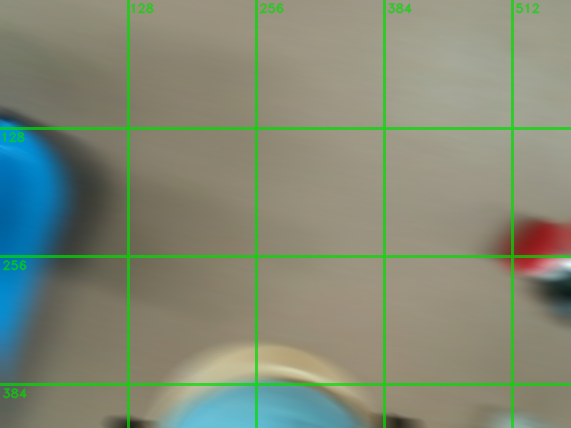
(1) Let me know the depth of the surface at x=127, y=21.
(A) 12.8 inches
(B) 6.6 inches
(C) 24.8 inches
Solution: (A) 12.8 inches
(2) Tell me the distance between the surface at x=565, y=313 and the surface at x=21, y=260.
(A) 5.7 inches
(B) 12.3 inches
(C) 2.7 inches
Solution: (B) 12.3 inches
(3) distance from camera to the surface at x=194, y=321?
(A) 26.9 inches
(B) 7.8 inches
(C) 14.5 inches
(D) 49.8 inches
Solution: (C) 14.5 inches
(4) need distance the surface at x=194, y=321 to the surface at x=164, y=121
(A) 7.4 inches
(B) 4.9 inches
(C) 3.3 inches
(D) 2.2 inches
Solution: (B) 4.9 inches
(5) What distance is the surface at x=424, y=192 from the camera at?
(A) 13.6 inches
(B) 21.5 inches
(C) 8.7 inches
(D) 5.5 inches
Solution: (A) 13.6 inches
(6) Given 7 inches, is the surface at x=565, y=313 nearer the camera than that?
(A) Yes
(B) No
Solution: (B) No
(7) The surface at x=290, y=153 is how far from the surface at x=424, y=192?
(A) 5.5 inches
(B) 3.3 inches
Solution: (B) 3.3 inches
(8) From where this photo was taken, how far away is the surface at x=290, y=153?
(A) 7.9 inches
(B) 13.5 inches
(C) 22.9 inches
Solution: (B) 13.5 inches
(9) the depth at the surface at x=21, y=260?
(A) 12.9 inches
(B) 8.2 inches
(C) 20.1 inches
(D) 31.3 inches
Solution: (A) 12.9 inches
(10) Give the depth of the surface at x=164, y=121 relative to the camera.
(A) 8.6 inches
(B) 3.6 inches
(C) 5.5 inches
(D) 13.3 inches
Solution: (D) 13.3 inches
